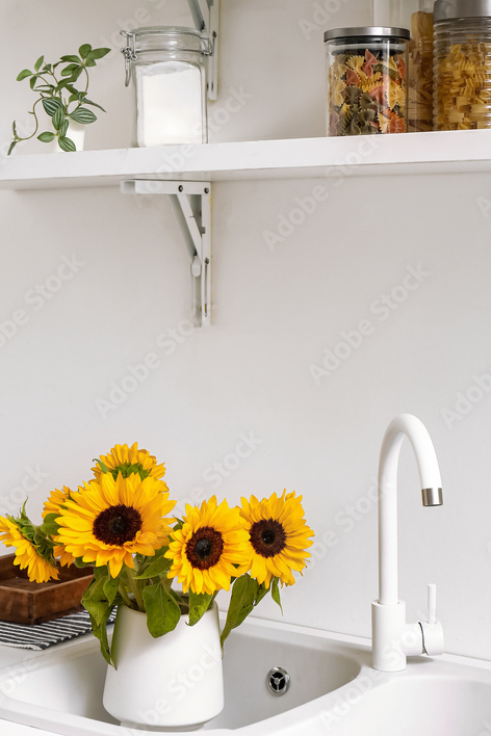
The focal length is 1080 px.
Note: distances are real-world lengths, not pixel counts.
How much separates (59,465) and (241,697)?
54 cm

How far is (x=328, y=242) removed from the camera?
1.55 m

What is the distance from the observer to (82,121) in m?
1.57

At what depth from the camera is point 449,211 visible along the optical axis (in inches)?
56.8

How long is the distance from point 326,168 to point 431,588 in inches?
22.2

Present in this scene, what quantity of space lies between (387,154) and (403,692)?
0.67 m

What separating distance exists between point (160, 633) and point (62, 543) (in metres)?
0.16

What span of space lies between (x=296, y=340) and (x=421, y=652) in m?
0.48

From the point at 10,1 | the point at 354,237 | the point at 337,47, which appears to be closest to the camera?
the point at 337,47

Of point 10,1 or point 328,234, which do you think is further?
point 10,1

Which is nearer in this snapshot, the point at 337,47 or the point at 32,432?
the point at 337,47

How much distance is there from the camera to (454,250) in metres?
1.44

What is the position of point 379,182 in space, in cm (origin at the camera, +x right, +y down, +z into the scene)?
(19, -26, 149)

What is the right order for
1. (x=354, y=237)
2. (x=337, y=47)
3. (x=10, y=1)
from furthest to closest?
(x=10, y=1), (x=354, y=237), (x=337, y=47)

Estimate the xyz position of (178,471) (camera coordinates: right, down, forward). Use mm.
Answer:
(-107, 165, 1725)

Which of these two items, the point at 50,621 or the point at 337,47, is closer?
the point at 337,47

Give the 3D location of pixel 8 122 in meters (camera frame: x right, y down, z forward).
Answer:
(-0.41, -0.42, 1.86)

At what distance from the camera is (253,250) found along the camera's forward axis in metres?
1.62

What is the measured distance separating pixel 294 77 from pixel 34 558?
2.52 ft

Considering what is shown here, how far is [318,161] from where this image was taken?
124 cm

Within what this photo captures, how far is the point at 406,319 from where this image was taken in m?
1.49

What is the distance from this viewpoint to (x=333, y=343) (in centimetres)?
155

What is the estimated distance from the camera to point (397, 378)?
1.51 metres
